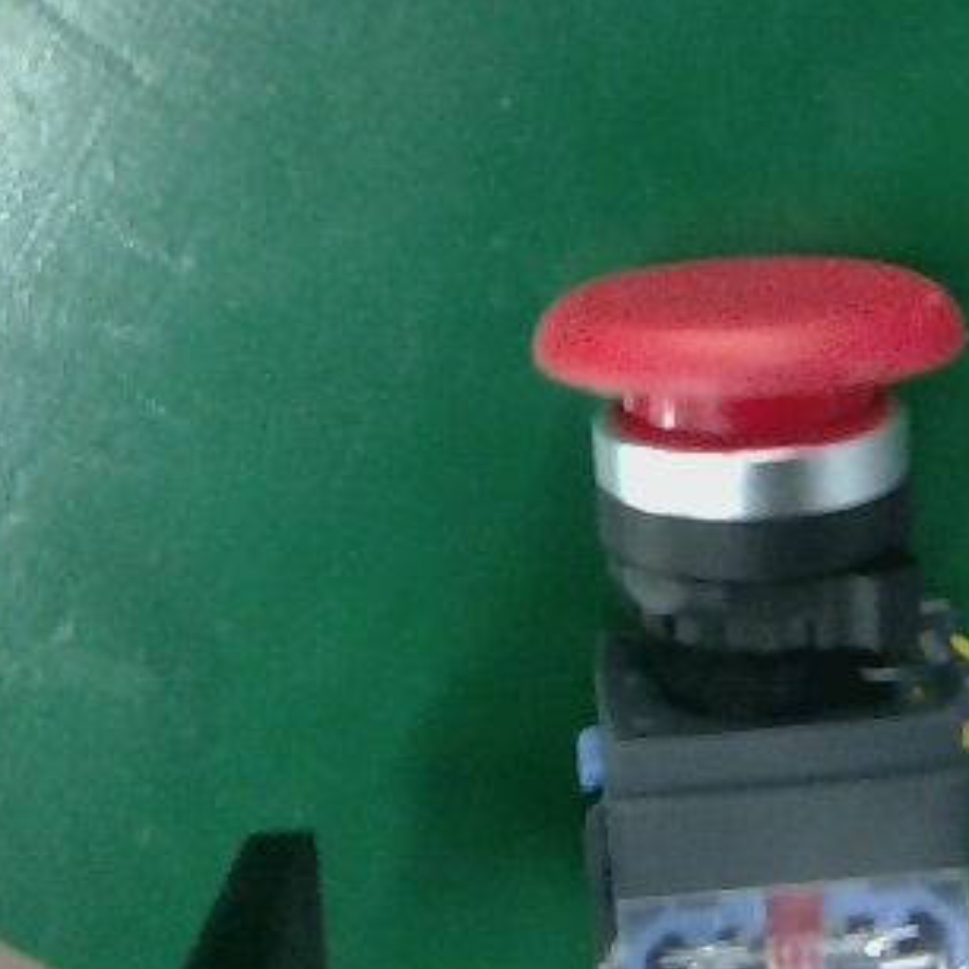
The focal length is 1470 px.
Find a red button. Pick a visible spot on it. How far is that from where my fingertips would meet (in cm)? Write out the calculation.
Where the fingertips would meet: at (684, 878), depth ≈ 16.0 cm
Red button: at (720, 349), depth ≈ 13.4 cm
Ahead = object depth - fingertip depth = 13.4 - 16.0 = -2.6 cm
Right of the fingertips ≈ 0.1 cm
Down from the fingertips ≈ -5.7 cm
Straight-line distance = √(ahead² + right² + down²) = √((-2.6)² + 0.1² + (-5.7)²) = 6.3 cm
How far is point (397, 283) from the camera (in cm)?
15.3
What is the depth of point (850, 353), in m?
0.134
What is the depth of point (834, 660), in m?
0.138
